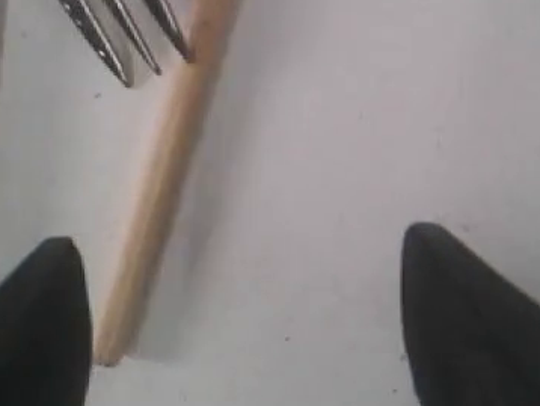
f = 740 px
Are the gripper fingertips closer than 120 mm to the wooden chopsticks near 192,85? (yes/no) yes
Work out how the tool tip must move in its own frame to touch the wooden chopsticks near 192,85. 8 mm left / 23 mm up / 58 mm forward
